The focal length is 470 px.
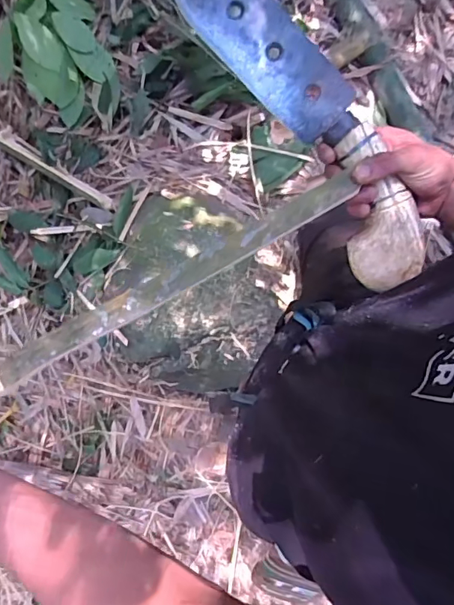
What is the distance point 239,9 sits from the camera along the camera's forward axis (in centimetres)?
45.5

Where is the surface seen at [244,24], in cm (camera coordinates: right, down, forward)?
(1.5, -26.2, 45.8)

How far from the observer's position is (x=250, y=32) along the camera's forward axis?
1.501 ft

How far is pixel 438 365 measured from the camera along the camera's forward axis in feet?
0.757

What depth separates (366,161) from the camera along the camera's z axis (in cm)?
44.4

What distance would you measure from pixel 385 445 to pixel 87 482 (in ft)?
4.459

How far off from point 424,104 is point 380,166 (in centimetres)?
115.0

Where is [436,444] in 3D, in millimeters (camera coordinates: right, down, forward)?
(87, 60, 201)

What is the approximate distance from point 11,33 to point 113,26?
0.977 feet

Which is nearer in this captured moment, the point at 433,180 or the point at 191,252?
the point at 433,180

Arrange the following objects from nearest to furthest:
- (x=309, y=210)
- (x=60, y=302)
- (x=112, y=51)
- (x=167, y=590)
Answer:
(x=167, y=590) < (x=309, y=210) < (x=60, y=302) < (x=112, y=51)

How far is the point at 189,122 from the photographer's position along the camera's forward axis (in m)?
1.393

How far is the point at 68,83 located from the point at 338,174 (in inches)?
46.59

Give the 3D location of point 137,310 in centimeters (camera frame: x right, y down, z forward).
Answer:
(-8.1, 0.8, 42.4)

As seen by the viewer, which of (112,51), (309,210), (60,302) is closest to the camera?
(309,210)

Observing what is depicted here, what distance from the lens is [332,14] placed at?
1.404 m

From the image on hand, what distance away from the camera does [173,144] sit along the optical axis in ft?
4.458

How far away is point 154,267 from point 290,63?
2.510 feet

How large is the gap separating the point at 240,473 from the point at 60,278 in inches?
35.74

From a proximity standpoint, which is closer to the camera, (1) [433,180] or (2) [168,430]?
(1) [433,180]

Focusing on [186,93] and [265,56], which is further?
[186,93]

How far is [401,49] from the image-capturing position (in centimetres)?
142.7

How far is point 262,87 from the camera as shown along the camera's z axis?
46.4 centimetres
